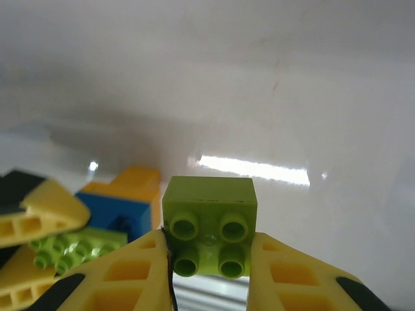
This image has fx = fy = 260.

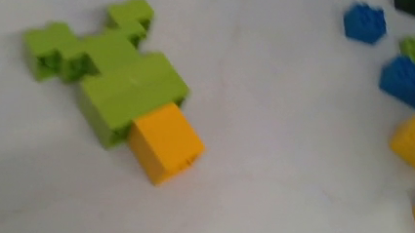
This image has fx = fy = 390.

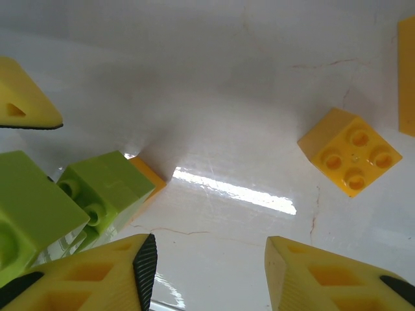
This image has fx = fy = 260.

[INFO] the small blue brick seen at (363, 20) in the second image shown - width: 1.6 inches
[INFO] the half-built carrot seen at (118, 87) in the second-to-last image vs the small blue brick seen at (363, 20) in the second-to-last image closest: The half-built carrot
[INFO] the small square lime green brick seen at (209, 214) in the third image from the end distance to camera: 3.4 inches
